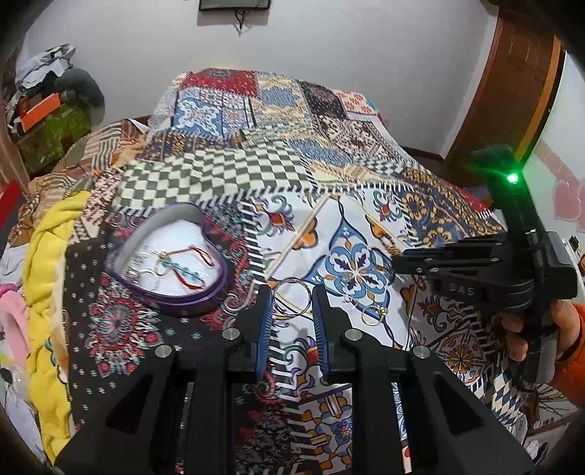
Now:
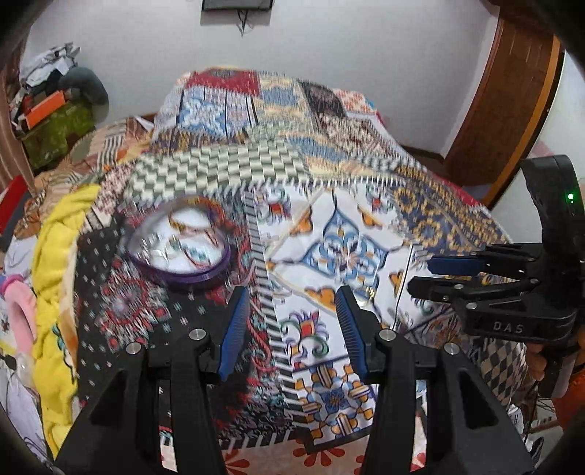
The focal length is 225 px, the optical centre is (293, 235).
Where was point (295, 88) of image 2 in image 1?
[294, 88]
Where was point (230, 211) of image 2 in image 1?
[226, 222]
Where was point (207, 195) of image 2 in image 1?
[200, 204]
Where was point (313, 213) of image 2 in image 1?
[318, 223]
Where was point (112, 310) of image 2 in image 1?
[101, 333]
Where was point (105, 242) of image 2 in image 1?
[92, 256]
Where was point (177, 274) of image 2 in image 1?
[167, 296]
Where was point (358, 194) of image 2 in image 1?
[366, 202]
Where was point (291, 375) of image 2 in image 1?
[297, 407]
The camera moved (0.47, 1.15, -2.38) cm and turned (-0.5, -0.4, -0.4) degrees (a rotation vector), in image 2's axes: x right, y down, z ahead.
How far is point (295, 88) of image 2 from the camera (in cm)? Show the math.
In image 1: (294, 88)
Lens distortion: too large to triangulate
Depth by eye ≈ 64.4 cm
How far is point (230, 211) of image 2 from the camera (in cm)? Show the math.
In image 1: (226, 222)
Lens distortion: small
Without the rotation = (226, 222) rotated by (0.5, 0.4, 0.4) degrees = (228, 220)
Disparity in y = 220 - 211 = 9 px, too small to triangulate
Depth by eye ≈ 25.1 cm
